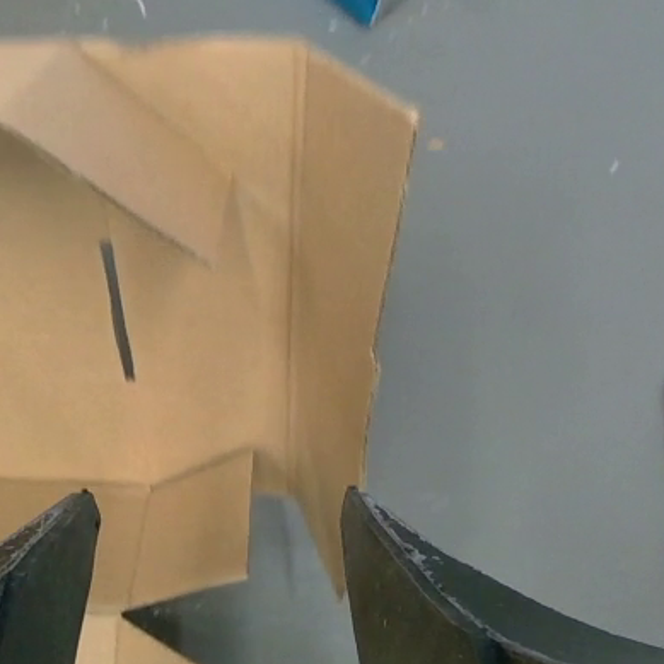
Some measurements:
> After mirroring the image left-to-right, on which side of the gripper, right or left, would the narrow slit at (104, 246) sit?
Right
> On which side of the narrow slit at (104, 246), left or right as the camera sees it, should a brace go so it doesn't tip when the gripper pulls it sideways?
Right
> For a person standing where the camera is and facing the same way, which hand, left or right, is farther from the paper box at (2, 277)?
Right
